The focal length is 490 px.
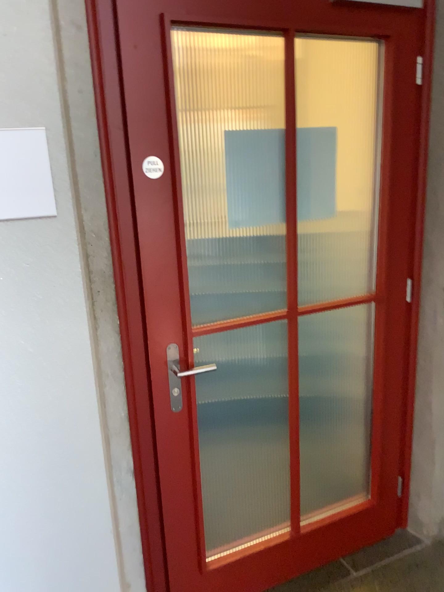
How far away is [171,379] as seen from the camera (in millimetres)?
1534

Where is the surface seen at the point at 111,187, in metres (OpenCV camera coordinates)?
(-0.31, -0.28, 1.37)

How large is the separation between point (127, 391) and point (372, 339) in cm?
97

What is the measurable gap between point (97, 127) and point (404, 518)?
2012 millimetres

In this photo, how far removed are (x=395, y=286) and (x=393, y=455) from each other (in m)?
0.74

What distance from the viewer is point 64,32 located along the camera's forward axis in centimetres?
114

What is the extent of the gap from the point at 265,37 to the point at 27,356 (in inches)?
44.9

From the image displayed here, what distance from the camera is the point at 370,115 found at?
1697mm

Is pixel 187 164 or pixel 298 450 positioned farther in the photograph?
pixel 298 450

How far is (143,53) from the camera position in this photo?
1.31m

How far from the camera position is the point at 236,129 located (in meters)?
1.50

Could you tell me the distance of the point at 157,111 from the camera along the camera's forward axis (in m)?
1.35

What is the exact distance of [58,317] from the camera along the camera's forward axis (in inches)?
51.2

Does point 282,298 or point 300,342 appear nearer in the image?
point 282,298

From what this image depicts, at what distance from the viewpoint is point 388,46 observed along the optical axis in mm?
1608

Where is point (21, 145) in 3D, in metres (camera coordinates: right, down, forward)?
(-0.48, -0.35, 1.18)

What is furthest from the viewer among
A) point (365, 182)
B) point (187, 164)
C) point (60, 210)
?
point (365, 182)

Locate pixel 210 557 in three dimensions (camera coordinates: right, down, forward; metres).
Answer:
(-0.04, 0.96, 1.77)

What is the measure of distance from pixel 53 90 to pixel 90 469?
3.40 feet

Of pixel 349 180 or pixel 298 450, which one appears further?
pixel 298 450

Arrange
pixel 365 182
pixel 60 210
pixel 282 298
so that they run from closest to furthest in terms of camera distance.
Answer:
1. pixel 60 210
2. pixel 282 298
3. pixel 365 182

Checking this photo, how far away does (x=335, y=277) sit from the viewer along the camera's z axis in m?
1.76

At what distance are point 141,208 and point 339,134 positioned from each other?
29.4 inches
